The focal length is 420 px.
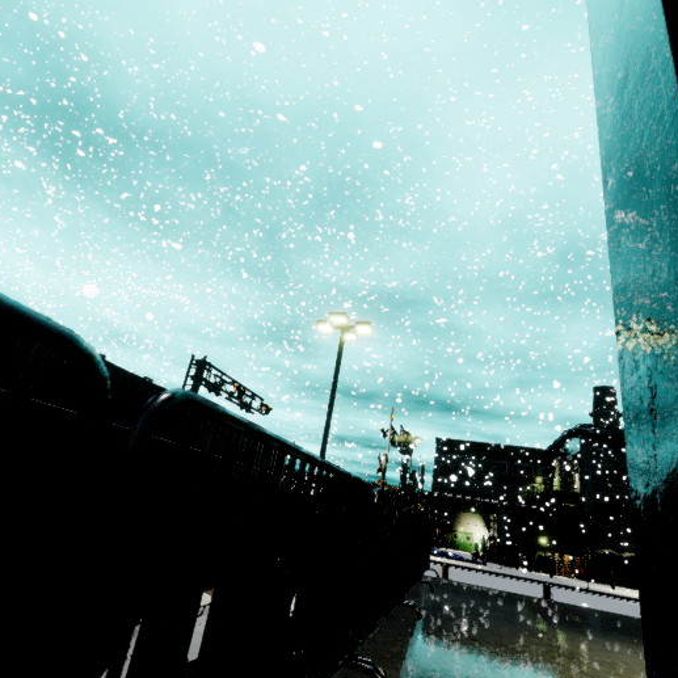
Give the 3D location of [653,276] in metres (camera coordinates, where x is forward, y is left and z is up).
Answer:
(1.72, -1.31, 0.26)

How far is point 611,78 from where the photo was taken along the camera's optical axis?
2.45 meters

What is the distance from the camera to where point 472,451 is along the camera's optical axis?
201 ft

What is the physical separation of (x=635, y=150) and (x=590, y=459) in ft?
163

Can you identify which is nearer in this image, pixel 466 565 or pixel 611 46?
pixel 611 46

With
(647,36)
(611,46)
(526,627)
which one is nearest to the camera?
(647,36)

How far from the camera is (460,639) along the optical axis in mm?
3373

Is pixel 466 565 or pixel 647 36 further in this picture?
pixel 466 565

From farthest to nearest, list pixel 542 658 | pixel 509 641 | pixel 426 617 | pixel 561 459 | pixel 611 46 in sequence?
pixel 561 459
pixel 426 617
pixel 509 641
pixel 542 658
pixel 611 46

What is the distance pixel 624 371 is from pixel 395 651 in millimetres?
2335

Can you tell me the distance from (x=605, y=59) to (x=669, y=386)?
7.32 feet

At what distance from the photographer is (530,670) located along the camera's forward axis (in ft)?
9.29

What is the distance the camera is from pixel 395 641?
3.00 meters

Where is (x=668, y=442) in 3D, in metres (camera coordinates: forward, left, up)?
(1.52, -1.21, -0.38)

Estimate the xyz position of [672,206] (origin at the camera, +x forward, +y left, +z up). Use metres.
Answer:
(1.59, -1.28, 0.50)

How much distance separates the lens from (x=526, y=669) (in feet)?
9.33

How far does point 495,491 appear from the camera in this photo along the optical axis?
5816 centimetres

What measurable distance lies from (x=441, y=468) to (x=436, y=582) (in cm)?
5859

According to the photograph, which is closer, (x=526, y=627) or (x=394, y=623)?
(x=394, y=623)

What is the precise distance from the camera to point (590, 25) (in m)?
3.02

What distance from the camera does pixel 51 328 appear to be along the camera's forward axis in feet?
1.79

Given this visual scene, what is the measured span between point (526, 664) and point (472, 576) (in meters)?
28.3

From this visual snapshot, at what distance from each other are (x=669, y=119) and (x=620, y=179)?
22.3 inches
